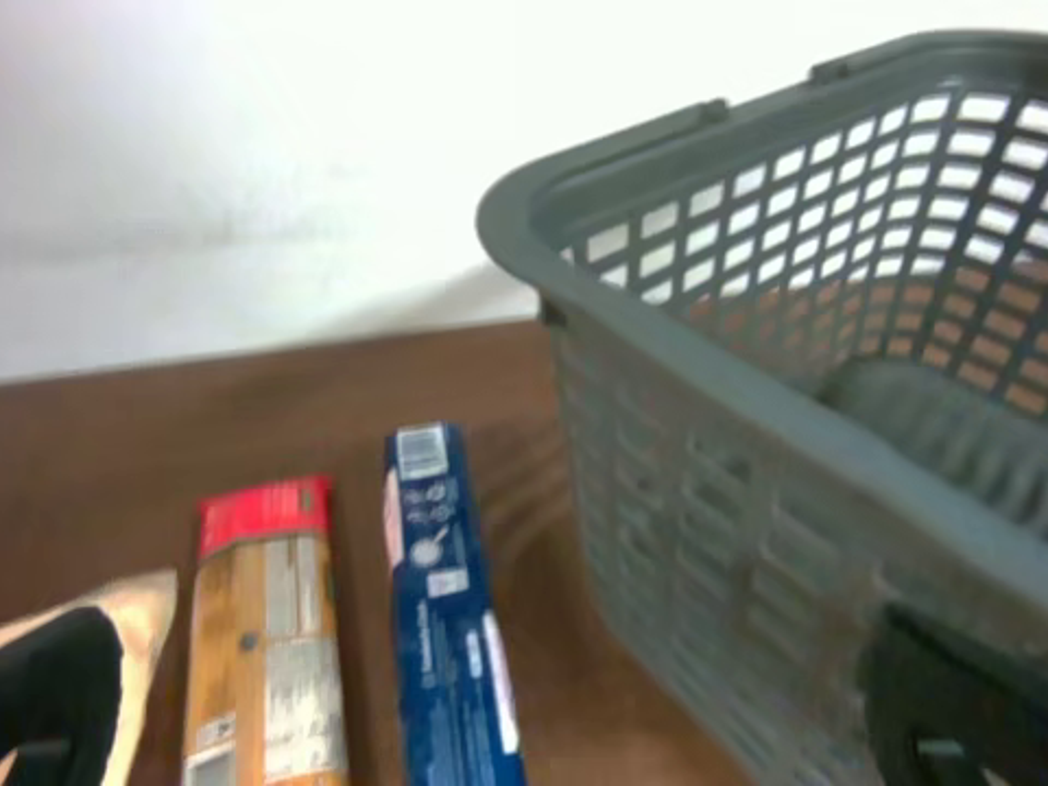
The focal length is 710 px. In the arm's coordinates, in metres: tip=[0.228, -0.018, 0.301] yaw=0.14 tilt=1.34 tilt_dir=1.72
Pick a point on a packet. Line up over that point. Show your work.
Packet: at (265, 634)
Where the gripper would land: below the image
Offset right in the image ≈ -0.162 m
Offset up in the image ≈ 0.184 m
Image right, in the arm's axes = (cos(yaw), sin(yaw)) = (cos(0.14), sin(0.14)) = (0.990, 0.140)
Image up, in the arm's axes = (-sin(yaw), cos(yaw)) = (-0.140, 0.990)
Move = offset right × image right + offset up × image up = -0.162 × (0.990, 0.140) + 0.184 × (-0.140, 0.990) = (-0.186, 0.159) m
New position = tip + move = (0.228, -0.018) + (-0.186, 0.159) = (0.042, 0.141) m
Distance to move = √((-0.186)² + 0.159²) = 0.245 m
Already lined up (within 0.02 m)? 0.245 ≥ 0.02, so no
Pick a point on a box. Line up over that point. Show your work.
Box: at (450, 612)
Where the gripper would land: below the image
Offset right in the image ≈ -0.045 m
Offset up in the image ≈ 0.169 m
Image right, in the arm's axes = (cos(yaw), sin(yaw)) = (cos(0.14), sin(0.14)) = (0.990, 0.140)
Image up, in the arm's axes = (-sin(yaw), cos(yaw)) = (-0.140, 0.990)
Move = offset right × image right + offset up × image up = -0.045 × (0.990, 0.140) + 0.169 × (-0.140, 0.990) = (-0.068, 0.161) m
New position = tip + move = (0.228, -0.018) + (-0.068, 0.161) = (0.160, 0.143) m
Distance to move = √((-0.068)² + 0.161²) = 0.175 m
Already lined up (within 0.02 m)? 0.175 ≥ 0.02, so no
